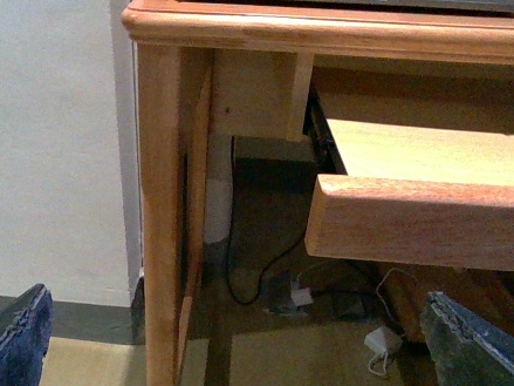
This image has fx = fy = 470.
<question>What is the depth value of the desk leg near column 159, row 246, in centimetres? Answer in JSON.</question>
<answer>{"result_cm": 49.7}</answer>
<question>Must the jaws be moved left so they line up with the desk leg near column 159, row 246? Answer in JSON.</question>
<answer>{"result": true}</answer>
